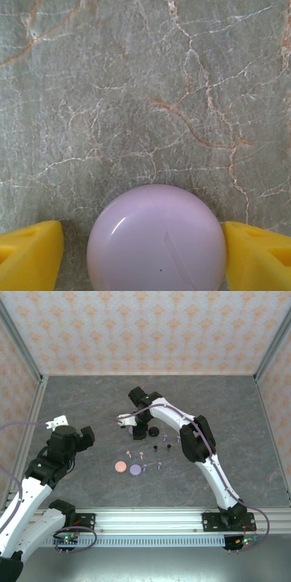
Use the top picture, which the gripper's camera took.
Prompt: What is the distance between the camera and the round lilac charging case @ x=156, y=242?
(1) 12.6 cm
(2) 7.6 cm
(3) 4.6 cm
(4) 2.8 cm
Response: (2)

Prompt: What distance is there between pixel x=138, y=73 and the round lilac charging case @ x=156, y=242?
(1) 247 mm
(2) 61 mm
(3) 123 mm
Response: (2)

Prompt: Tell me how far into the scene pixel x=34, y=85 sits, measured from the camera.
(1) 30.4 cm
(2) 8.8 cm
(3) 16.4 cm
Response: (2)

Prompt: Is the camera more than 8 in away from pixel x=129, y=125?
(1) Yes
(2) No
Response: (2)

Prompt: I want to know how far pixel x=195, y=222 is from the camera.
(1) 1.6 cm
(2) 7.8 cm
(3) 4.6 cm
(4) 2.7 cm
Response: (2)

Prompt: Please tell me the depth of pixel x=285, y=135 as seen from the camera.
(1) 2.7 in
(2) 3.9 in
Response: (2)

